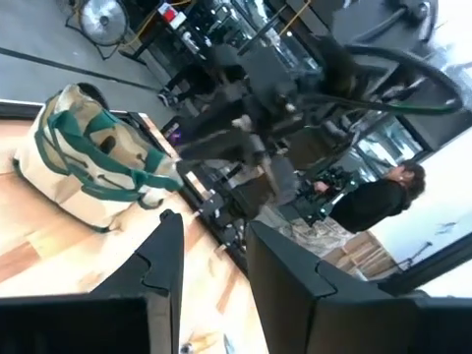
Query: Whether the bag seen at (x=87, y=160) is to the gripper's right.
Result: no
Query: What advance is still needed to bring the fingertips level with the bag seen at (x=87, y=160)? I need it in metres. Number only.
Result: 0.274
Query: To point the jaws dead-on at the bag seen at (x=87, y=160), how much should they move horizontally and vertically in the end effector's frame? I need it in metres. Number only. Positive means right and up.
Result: [-0.144, -0.054]
